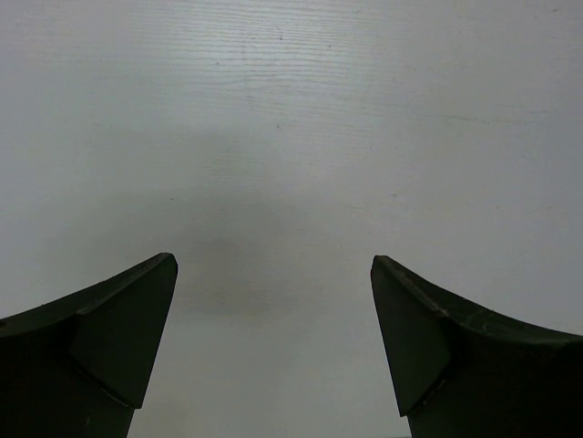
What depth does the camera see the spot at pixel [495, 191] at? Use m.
roughly 0.369 metres
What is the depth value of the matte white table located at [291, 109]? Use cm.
roughly 32.0 centimetres
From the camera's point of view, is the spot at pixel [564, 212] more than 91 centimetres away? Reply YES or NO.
NO
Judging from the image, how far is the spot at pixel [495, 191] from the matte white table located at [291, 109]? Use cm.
roughly 22.8 centimetres
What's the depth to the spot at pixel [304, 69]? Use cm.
roughly 31.2 centimetres
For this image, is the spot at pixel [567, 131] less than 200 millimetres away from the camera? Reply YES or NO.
NO
